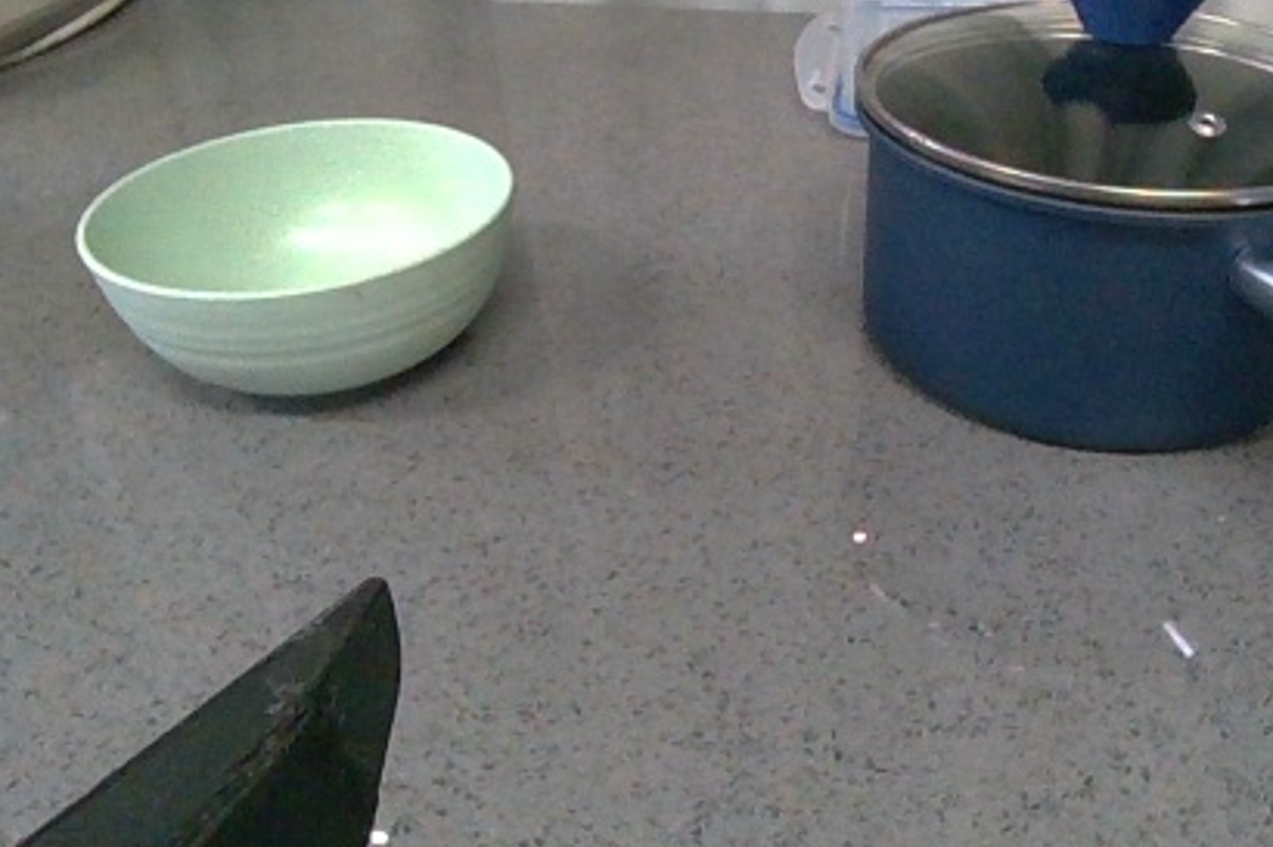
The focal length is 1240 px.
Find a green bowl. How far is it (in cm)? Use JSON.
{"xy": [299, 249], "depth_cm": 46.3}
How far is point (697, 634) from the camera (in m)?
0.316
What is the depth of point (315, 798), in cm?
8.4
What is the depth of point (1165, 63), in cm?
39.3
